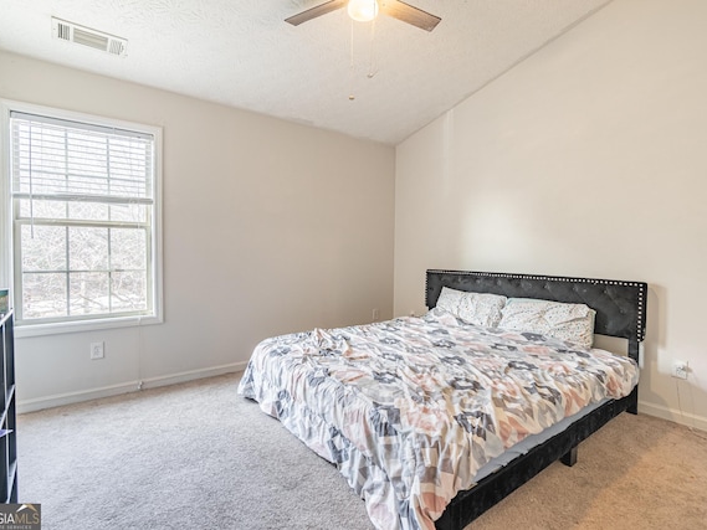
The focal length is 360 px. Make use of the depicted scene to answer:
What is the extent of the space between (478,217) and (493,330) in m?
1.32

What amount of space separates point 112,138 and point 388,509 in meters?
3.38

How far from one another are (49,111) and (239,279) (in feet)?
6.39

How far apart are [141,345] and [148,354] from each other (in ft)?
0.33

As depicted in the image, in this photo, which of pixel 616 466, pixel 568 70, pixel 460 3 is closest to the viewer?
pixel 616 466

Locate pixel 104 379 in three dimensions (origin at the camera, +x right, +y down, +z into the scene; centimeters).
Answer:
(-206, 95, 301)

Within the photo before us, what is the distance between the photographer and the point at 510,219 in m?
3.61

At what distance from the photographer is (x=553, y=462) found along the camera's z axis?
196cm

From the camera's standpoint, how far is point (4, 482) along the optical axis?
58.4 inches

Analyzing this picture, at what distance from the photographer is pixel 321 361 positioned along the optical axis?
2347mm

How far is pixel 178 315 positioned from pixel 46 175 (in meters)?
1.47

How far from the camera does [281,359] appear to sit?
2.48 m

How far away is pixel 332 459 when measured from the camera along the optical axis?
201 cm

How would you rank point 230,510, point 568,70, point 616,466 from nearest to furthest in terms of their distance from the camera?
point 230,510
point 616,466
point 568,70

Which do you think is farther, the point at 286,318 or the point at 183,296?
the point at 286,318

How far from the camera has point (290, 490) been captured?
6.10ft

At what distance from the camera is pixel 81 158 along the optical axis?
2932 millimetres

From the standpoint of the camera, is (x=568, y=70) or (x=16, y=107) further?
(x=568, y=70)

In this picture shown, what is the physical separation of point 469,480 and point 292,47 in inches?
121

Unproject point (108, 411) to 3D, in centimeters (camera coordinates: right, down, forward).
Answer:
(-185, 111, 274)

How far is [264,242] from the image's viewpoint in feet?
12.4

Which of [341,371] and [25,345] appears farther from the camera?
[25,345]

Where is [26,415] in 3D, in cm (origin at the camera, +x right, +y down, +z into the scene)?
(-239, 110, 267)
